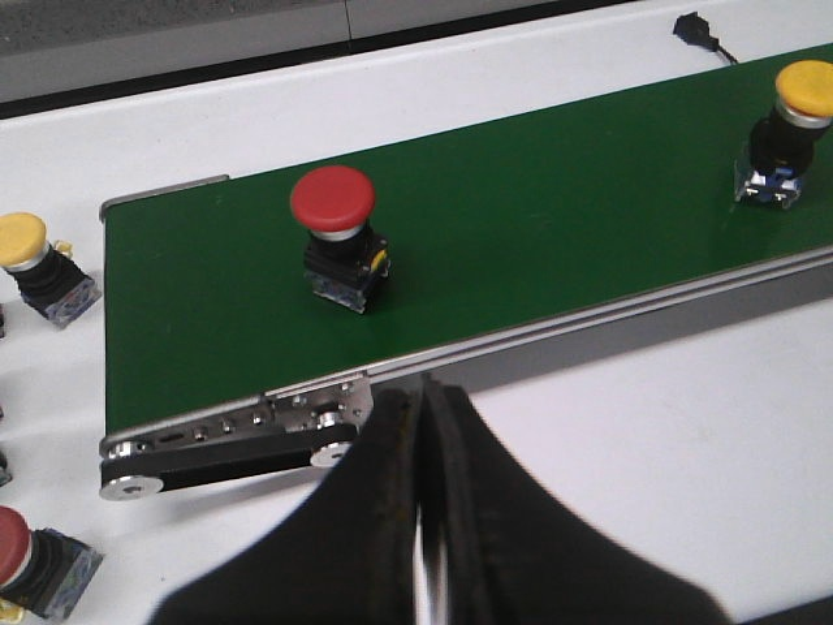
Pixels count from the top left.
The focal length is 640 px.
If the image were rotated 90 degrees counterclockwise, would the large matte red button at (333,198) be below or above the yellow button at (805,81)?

below

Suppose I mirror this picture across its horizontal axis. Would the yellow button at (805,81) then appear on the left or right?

right

